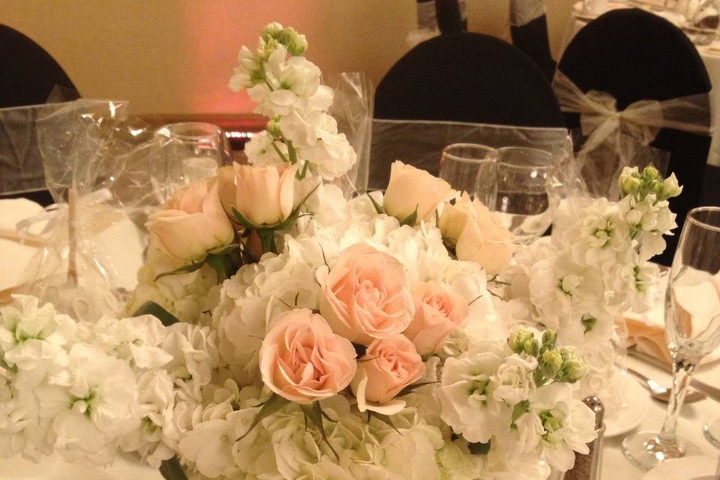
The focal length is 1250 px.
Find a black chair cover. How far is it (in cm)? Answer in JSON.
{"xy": [646, 76], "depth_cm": 295.6}
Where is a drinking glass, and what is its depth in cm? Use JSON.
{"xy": [524, 191], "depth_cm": 174.2}
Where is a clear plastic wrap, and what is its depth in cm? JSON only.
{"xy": [88, 205], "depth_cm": 177.2}
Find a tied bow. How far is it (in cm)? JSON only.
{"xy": [632, 115], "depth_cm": 299.6}
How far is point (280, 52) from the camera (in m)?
1.200
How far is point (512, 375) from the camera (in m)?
1.108
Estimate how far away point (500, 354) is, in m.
1.134
